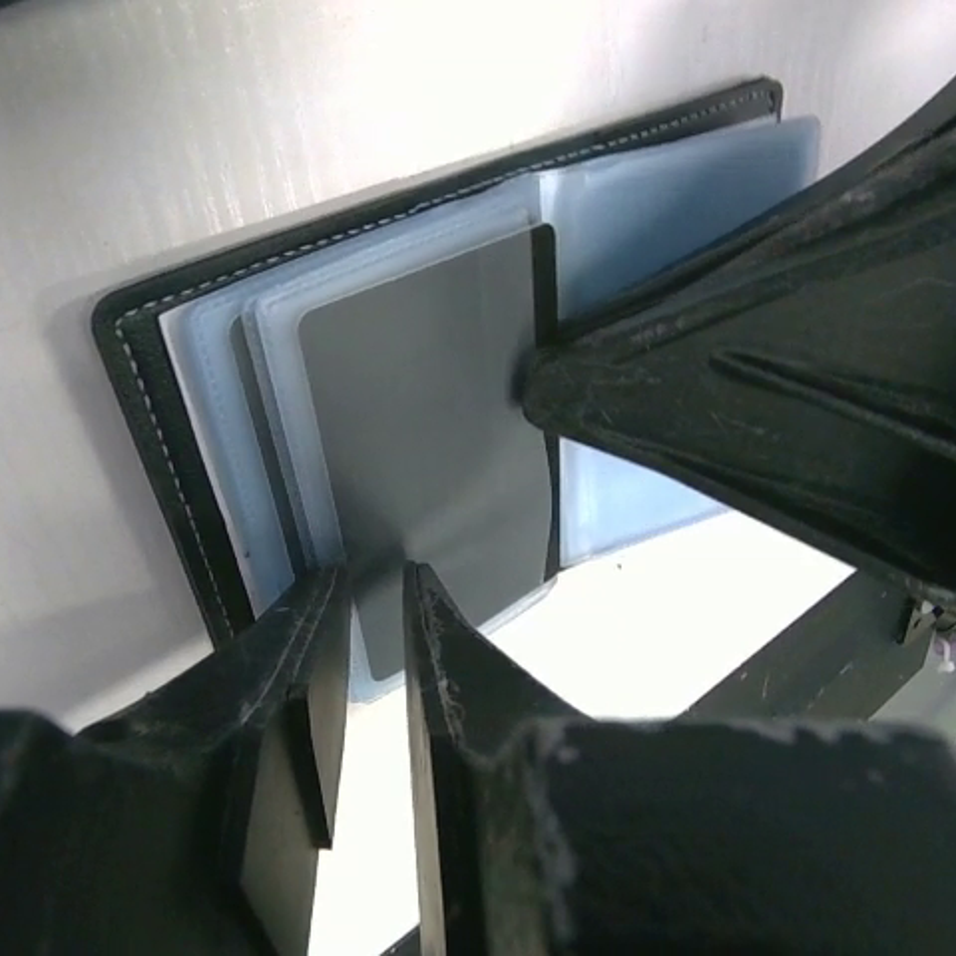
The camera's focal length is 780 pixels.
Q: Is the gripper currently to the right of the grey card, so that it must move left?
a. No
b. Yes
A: a.
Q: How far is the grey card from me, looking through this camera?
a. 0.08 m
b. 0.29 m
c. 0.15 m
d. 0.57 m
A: c.
